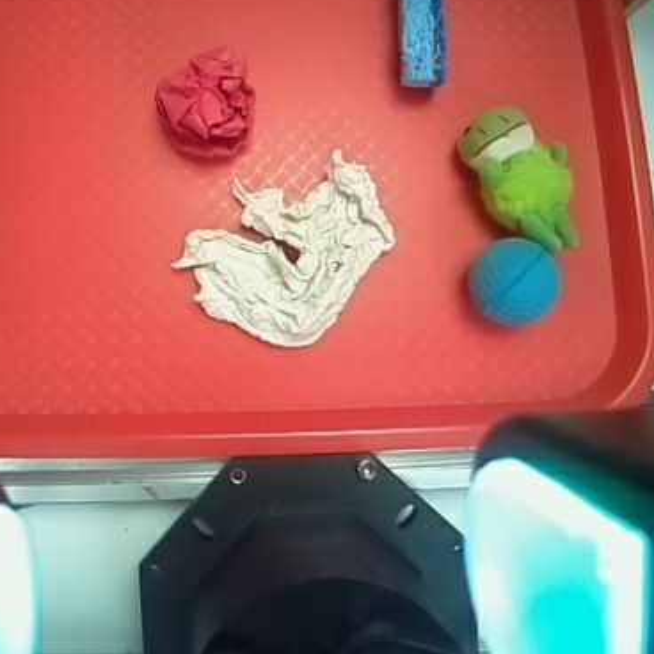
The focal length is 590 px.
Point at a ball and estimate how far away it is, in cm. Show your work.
Position in the image: (514, 279)
Endpoints: (470, 283), (560, 283)
Size in pixels = 560 − 470 = 90 px
Physical size ≈ 4.0 cm
Depth = focal length × physical size ÷ size in pixels = 590 × 4.0 ÷ 90 = 26.2 cm
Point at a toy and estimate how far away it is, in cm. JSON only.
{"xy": [521, 175], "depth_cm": 27.0}
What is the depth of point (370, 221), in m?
0.290
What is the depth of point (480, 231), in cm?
29.9
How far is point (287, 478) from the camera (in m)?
0.267
